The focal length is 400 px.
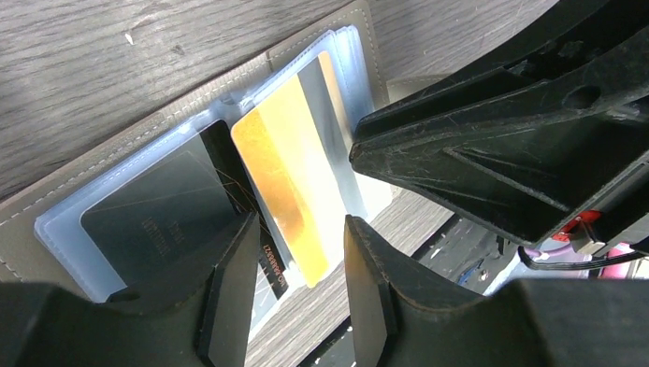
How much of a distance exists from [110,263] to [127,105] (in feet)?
0.158

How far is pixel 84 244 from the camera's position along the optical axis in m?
0.114

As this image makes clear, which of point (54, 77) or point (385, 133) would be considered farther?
point (385, 133)

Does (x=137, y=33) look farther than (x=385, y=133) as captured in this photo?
No

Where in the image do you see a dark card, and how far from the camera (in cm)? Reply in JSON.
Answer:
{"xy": [158, 216], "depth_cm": 12.6}

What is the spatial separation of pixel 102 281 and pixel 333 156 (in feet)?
0.322

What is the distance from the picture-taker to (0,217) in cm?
10.1

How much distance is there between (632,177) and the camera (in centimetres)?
13.6

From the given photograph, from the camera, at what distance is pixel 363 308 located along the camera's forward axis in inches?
3.87

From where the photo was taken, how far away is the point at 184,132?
127mm

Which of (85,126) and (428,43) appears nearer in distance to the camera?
(85,126)

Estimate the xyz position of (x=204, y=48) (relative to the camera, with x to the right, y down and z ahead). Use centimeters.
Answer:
(-3.9, -4.4, 12.8)

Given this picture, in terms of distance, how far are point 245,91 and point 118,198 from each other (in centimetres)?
5.6

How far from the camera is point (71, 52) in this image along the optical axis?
10.2 cm

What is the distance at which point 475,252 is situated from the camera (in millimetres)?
337

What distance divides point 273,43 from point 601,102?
0.348 ft

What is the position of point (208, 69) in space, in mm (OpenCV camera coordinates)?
(-38, -38, 131)

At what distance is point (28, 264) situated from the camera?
0.108m
